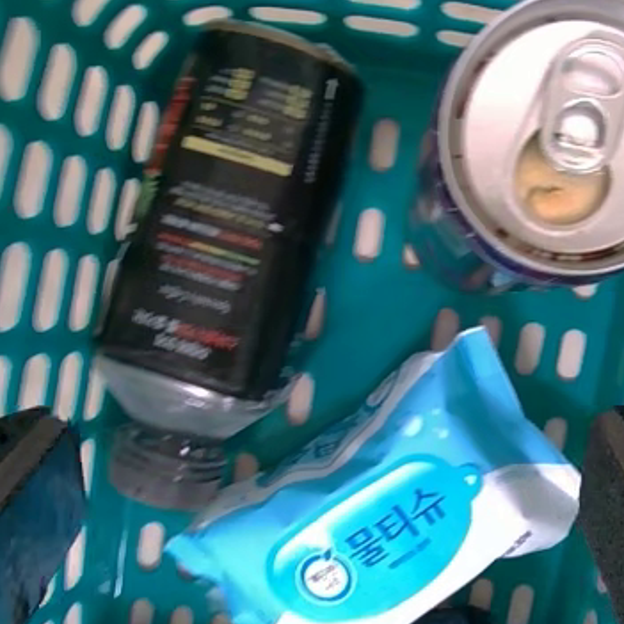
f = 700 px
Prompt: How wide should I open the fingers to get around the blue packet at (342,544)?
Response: Something like 3 inches.

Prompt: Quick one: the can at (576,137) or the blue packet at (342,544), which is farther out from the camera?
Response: The farther one is the blue packet.

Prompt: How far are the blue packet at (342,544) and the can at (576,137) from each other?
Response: It's about 6 inches.

